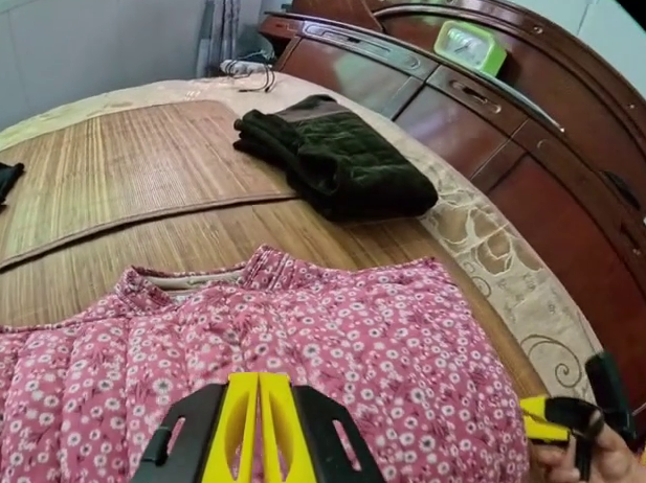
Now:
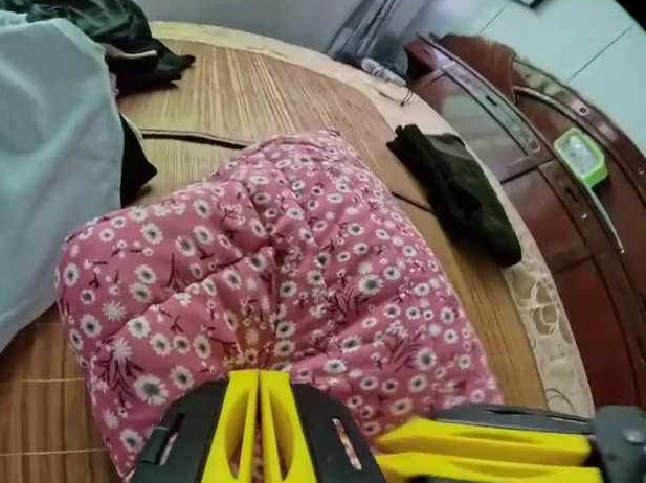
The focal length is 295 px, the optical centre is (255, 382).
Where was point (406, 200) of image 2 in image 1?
[253, 202]
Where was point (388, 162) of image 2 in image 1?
[232, 167]
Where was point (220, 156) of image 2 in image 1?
[29, 274]
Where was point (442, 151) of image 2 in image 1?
[297, 121]
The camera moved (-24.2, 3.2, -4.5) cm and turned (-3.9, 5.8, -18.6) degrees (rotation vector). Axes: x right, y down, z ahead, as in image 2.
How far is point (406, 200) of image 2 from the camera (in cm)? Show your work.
In image 1: (253, 202)
Lens distortion: too large to triangulate
Depth ≈ 47.1 cm
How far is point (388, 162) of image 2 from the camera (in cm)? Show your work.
In image 1: (232, 167)
Lens distortion: too large to triangulate
Depth ≈ 50.0 cm
